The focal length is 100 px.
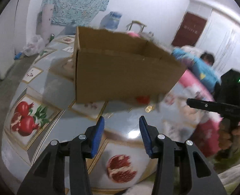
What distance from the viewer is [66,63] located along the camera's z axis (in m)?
0.26

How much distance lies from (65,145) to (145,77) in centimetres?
17.9

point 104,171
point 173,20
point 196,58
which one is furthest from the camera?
point 173,20

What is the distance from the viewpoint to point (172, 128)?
21.3 cm

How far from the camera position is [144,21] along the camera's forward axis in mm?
1776

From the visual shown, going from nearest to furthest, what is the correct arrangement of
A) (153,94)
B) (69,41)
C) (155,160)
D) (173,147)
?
(173,147) → (155,160) → (153,94) → (69,41)

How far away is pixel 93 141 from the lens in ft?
0.24

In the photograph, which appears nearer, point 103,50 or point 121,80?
point 121,80

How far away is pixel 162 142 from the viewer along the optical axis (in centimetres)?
6.8

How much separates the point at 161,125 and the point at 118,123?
0.340 ft

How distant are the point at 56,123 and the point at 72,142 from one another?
10.5 centimetres

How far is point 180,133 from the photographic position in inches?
8.21

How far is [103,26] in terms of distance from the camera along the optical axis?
5.423 ft

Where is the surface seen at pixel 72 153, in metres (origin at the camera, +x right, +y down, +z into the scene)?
(-0.034, 0.041, 0.056)

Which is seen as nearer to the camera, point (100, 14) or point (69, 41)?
point (69, 41)

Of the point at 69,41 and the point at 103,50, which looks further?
the point at 69,41

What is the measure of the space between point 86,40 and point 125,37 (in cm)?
14.8

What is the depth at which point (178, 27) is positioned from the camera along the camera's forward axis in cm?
209.6

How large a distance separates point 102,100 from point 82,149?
0.471 ft

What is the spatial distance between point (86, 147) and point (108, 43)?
33.8 cm

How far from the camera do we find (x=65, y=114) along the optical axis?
6.37 inches

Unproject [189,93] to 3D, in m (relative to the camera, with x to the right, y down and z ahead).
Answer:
(0.326, -0.018, 0.371)

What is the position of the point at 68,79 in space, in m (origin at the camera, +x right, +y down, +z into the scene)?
(-0.130, -0.045, 0.222)
